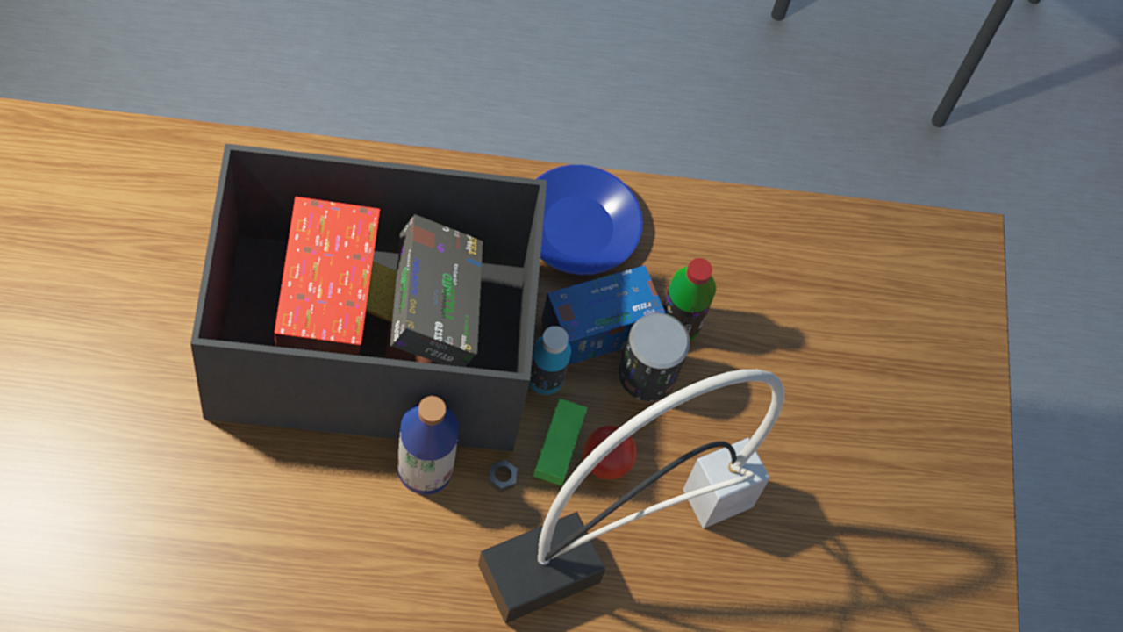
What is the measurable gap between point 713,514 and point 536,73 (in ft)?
5.025

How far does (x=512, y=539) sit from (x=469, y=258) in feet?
1.124

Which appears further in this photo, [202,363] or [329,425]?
[329,425]

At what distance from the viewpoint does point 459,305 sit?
2203 mm

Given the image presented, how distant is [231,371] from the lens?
7.017 ft

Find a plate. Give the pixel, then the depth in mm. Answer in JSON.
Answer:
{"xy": [588, 219], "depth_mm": 2446}

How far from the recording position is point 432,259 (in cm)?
222.5

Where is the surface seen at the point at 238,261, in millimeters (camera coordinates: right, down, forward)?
(-409, -69, 2367)

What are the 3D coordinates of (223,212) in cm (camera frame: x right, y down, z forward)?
(-39.6, -12.1, 218.7)

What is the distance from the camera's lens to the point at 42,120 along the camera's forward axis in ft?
7.962

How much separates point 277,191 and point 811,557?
31.02 inches

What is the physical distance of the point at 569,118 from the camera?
354.8 centimetres

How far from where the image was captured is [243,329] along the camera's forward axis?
2327mm

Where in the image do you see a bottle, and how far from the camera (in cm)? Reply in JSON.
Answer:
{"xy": [690, 295], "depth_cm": 228.1}

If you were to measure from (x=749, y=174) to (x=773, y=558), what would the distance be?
1.386 meters

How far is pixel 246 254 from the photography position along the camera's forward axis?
2373mm

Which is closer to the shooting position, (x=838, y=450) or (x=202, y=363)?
(x=202, y=363)

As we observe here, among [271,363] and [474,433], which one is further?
[474,433]

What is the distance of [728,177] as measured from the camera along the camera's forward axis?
11.578 feet
